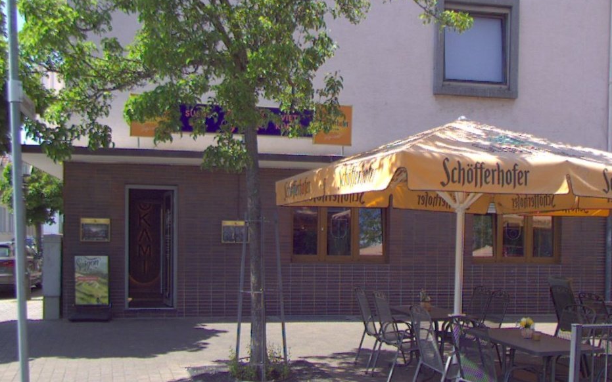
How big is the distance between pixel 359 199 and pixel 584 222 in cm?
765

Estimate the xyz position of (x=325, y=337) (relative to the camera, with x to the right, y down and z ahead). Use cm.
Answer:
(29, 204, 926)

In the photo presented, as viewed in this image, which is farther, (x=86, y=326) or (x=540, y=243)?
(x=540, y=243)

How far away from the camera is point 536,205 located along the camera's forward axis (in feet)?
25.2

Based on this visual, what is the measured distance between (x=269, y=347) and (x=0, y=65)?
15.9ft

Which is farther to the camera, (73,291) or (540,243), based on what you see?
(540,243)

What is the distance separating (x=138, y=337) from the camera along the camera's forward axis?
9.03 metres

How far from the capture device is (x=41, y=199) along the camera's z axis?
20.6 m

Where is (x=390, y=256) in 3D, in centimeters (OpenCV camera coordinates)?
(166, 124, 1263)

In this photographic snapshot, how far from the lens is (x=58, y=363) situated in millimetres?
7345

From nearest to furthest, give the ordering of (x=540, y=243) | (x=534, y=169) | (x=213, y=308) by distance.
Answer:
(x=534, y=169) → (x=213, y=308) → (x=540, y=243)

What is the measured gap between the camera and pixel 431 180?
483cm

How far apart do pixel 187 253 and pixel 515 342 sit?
7.51m

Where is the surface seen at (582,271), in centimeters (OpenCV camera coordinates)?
(574, 162, 1344)

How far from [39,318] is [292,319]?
14.2ft

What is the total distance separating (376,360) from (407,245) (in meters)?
5.14

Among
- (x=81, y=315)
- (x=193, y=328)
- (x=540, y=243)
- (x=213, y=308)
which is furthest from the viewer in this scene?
(x=540, y=243)

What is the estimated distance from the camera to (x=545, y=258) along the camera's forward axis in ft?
43.6

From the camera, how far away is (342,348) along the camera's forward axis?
27.9ft

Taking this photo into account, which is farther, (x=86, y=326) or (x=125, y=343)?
(x=86, y=326)

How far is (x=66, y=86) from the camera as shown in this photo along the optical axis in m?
7.47

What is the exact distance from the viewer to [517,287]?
13154 mm

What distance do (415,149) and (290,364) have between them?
3.56 m
